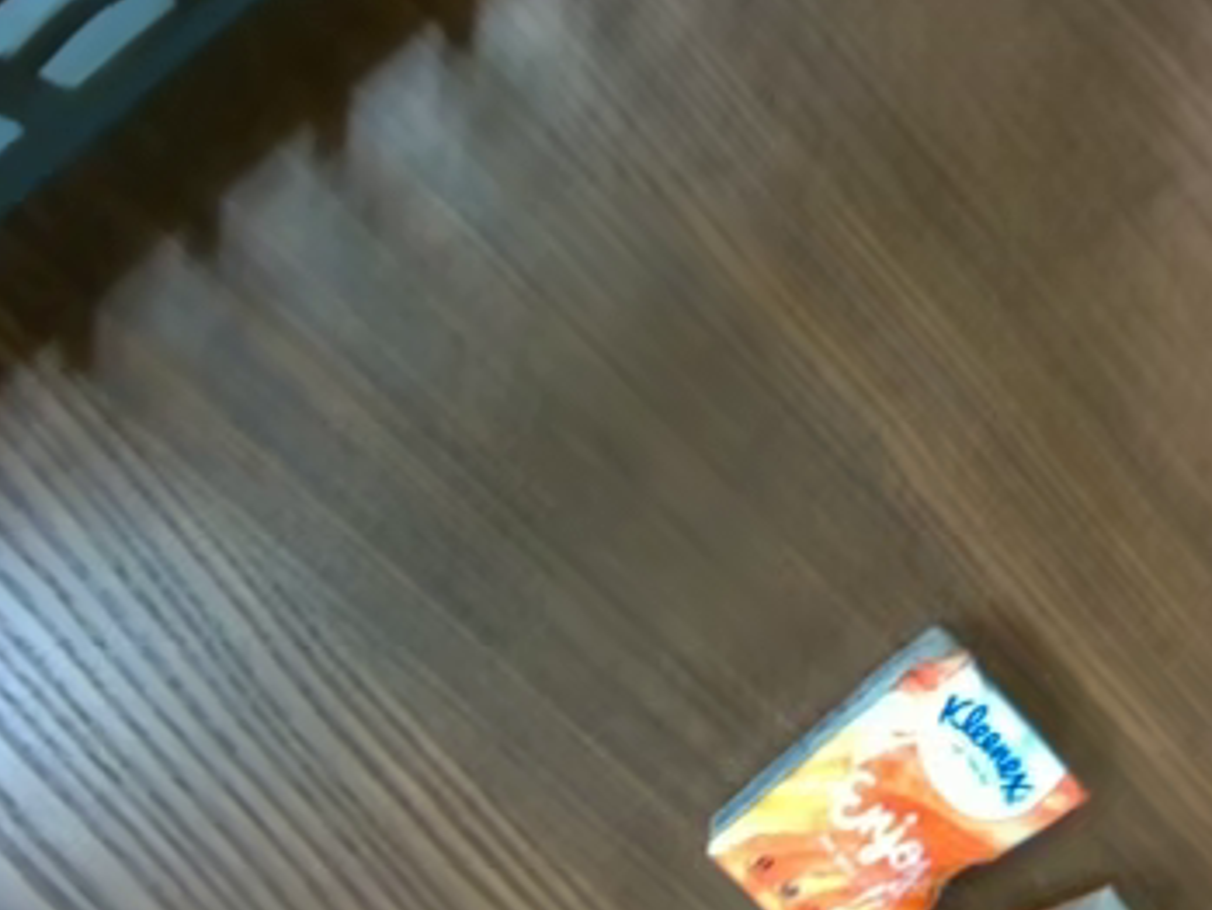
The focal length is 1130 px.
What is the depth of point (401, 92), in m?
0.249
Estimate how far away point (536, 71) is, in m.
0.251
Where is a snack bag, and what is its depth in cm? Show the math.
Location: (911, 790)
Edges: (816, 729), (948, 877)
Apparent size = √((948 - 816)² + (877 - 729)²) = 198 px
Actual size ≈ 4.4 cm
Distance from the camera = focal length × actual size / apparent size = 1130 × 4.4 / 198 = 25.1 cm
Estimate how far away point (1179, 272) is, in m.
0.269
